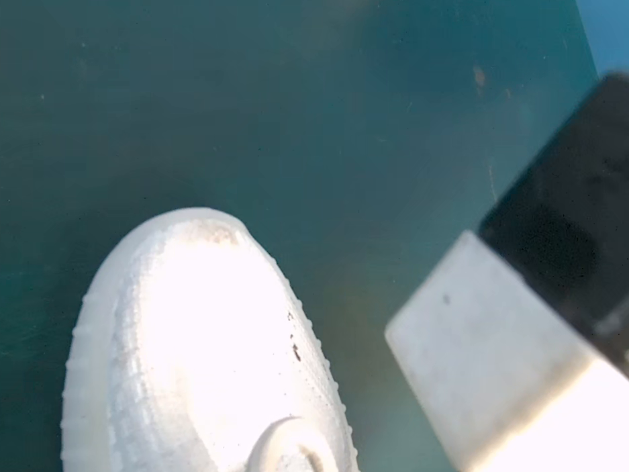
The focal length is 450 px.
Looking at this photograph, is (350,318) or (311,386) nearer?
(311,386)

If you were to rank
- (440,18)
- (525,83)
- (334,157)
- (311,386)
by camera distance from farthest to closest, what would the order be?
(525,83), (440,18), (334,157), (311,386)

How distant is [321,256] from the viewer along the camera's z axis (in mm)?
203

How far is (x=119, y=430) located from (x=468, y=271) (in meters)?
0.094

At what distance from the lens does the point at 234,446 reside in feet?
0.392

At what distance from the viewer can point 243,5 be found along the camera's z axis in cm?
21.5

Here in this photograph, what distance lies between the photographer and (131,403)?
11.1 cm

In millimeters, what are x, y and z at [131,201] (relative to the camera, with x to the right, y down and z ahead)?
(-61, -9, 158)

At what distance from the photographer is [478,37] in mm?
353

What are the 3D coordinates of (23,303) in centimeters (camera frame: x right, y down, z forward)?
(-8.2, 1.9, 13.0)

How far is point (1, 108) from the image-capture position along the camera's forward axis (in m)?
0.144

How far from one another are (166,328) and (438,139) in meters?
0.214

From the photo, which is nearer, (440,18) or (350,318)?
(350,318)

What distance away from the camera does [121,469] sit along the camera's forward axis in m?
0.108

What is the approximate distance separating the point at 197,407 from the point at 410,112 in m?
0.208

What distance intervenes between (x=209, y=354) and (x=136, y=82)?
0.097 m

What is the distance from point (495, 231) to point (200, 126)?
14.3 centimetres

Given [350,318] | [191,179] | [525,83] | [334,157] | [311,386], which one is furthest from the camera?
[525,83]

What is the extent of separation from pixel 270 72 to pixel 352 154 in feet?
0.168

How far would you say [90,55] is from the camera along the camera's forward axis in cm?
16.5

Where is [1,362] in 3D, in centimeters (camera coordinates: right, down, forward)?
(-8.4, 3.2, 12.2)

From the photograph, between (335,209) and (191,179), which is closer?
(191,179)

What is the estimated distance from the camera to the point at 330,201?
216 mm
